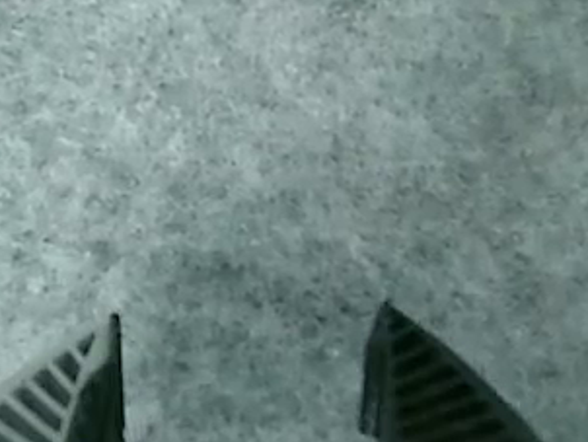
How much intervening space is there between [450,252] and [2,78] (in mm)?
68

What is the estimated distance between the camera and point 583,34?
133mm

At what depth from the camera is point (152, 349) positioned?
0.124 m

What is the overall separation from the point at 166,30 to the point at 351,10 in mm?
27

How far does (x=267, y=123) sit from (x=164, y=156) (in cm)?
1.5

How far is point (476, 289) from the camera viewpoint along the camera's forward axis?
13.2 centimetres

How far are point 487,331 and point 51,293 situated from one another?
63 mm

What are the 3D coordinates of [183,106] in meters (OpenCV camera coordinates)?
(-0.015, -0.016, 0.124)

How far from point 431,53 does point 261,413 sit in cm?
5.7

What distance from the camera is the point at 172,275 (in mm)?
124

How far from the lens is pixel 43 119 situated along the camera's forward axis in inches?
4.75

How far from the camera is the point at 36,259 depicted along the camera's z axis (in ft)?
0.398

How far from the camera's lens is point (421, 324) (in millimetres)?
131

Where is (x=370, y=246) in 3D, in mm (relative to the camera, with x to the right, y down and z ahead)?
(11, 4, 129)

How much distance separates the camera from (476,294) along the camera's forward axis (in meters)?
0.132

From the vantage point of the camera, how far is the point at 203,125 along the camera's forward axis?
0.124 m

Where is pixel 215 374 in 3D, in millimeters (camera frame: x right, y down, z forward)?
(-11, 22, 126)
